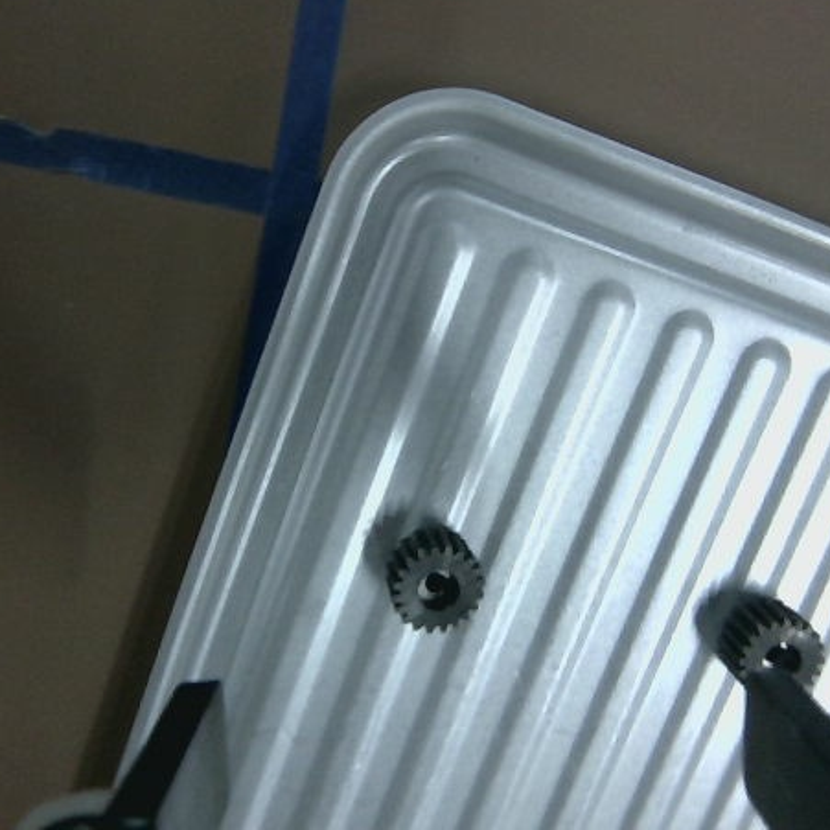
Q1. Measured from the camera, what are the coordinates of the small dark bearing gear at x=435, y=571 along x right, y up, z backward? Please use inches.
A1. (0.2, -1.7, -7.8)

